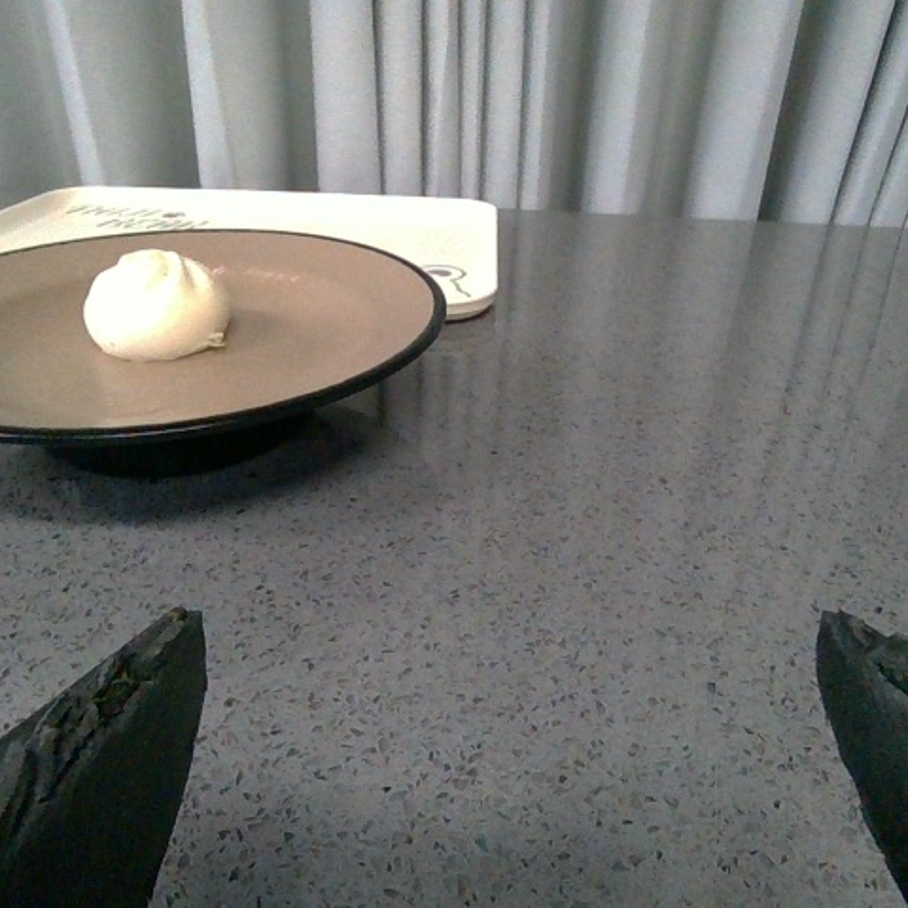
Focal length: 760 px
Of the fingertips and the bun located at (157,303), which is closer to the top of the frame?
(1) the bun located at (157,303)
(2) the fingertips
1
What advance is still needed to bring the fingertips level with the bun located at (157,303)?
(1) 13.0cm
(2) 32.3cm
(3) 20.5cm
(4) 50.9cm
3
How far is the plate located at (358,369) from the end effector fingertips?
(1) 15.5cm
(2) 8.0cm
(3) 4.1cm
1
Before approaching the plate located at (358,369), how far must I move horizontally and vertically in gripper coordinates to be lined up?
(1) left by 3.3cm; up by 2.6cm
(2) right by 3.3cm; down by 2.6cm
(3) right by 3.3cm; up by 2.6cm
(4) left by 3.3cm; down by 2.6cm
4
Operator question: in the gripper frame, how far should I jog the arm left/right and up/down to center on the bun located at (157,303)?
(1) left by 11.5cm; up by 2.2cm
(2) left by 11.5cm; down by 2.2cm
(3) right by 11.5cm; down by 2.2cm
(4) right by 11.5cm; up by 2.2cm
2
